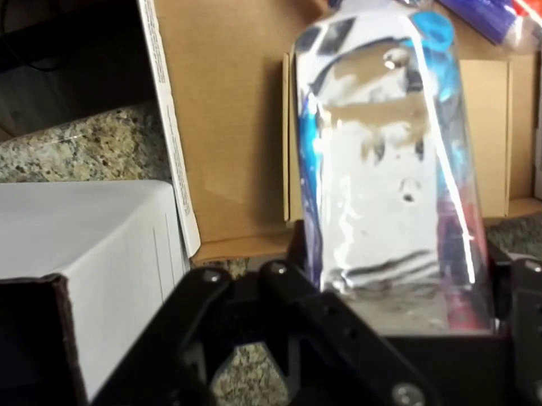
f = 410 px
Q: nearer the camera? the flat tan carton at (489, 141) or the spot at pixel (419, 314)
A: Should be the spot at pixel (419, 314).
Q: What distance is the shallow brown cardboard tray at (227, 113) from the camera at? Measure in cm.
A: It's 41.7 cm away.
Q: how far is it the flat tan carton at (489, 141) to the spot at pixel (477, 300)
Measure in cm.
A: 31.7 cm
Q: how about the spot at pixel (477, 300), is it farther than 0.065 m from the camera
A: yep
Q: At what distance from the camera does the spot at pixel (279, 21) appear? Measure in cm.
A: 40.6 cm from the camera.
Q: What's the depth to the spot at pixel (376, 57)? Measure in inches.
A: The depth is 5.7 in.
